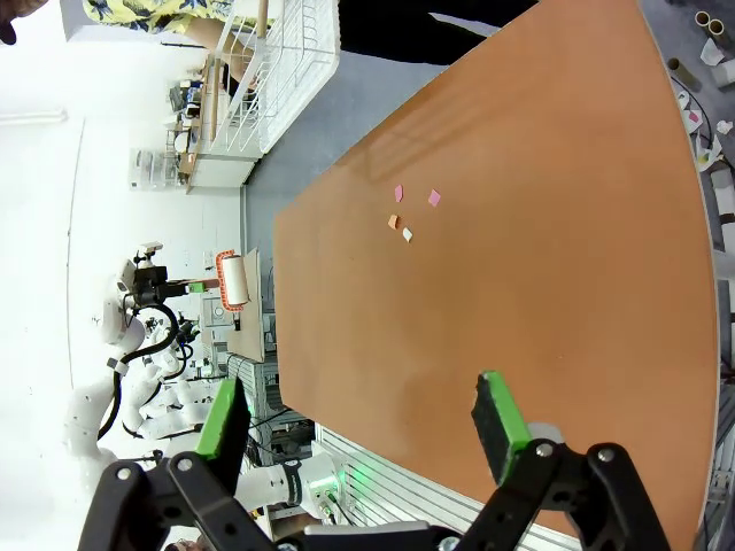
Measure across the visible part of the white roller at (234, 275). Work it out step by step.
Physical size ≈ 10.4 cm
Opposite edges: (232, 257), (239, 304)
Size in the image = √((239 - 232)² + (304 - 257)²) = 48 px
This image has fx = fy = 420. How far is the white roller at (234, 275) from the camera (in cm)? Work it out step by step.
Distance = focal length · physical size / size in the image = 420 · 10.4 / 48 = 91.0 cm
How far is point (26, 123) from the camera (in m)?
2.94
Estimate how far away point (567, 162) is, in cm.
38.0
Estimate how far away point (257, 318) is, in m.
2.11
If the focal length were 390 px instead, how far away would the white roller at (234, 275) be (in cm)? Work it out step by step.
Distance = focal length · physical size / size in the image = 390 · 10.4 / 48 = 84.5 cm
